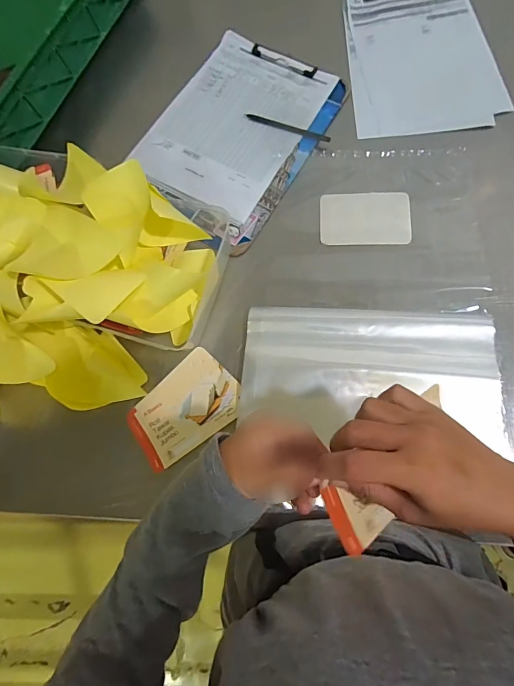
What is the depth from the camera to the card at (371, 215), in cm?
55.4
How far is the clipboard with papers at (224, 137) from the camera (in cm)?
58.6
